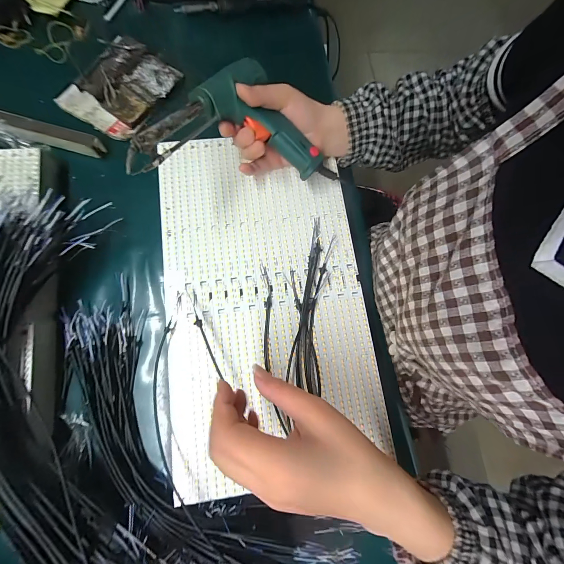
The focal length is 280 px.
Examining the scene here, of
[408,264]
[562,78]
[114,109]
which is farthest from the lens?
[114,109]

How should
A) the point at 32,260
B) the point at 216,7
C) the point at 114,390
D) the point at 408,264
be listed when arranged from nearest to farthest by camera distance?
the point at 408,264
the point at 32,260
the point at 114,390
the point at 216,7

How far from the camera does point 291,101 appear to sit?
1.011 feet

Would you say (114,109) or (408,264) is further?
(114,109)

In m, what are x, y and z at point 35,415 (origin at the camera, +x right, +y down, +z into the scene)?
(-0.261, 0.142, 0.294)

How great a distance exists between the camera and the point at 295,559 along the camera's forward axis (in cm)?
28.4

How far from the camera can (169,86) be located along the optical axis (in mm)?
411

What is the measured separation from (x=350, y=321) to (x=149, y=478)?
11.12 inches

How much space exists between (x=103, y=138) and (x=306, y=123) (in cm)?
29.2

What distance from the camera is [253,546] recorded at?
0.285 metres

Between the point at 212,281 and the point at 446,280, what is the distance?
0.242m

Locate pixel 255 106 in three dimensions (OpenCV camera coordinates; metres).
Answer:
(-0.028, -0.186, 0.294)

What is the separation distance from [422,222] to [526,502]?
0.882 ft

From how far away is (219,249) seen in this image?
1.119ft

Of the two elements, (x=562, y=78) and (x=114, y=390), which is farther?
(x=114, y=390)

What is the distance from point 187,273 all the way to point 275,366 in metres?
0.150

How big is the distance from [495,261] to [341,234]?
186 millimetres

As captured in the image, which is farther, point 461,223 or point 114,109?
point 114,109

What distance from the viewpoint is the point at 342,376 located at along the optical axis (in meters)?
0.316

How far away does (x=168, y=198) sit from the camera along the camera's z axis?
0.352 metres

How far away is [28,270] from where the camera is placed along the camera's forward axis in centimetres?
29.2

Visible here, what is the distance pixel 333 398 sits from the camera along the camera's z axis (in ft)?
1.017

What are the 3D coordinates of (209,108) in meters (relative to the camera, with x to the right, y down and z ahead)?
(-0.073, -0.176, 0.281)
